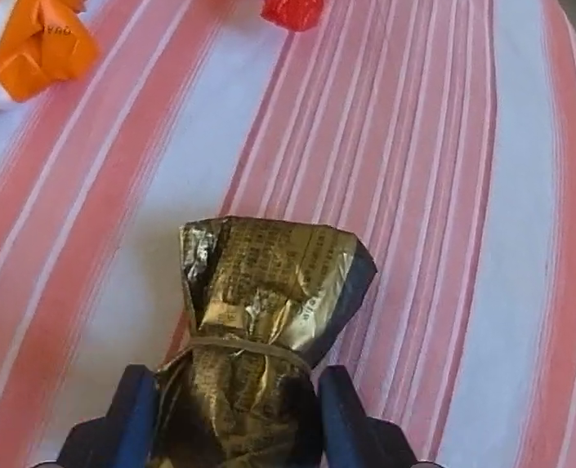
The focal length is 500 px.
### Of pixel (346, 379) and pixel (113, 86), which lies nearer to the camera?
pixel (346, 379)

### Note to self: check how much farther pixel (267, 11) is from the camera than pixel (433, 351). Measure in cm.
2.4 cm

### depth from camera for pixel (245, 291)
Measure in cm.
12.2 cm

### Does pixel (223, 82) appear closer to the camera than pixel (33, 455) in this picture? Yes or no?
no

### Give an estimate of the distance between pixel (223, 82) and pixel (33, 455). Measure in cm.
13.3 cm

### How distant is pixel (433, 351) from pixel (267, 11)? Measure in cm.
12.3 cm

